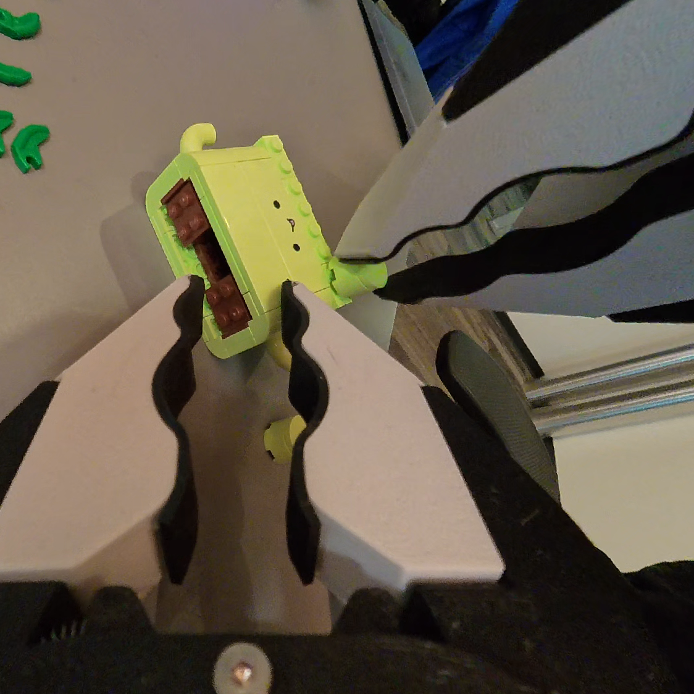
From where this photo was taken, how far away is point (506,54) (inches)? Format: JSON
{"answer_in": 3.7}

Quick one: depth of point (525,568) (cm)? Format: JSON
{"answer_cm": 7.1}

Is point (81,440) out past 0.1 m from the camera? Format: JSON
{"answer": false}

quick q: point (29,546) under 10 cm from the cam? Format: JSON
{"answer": true}

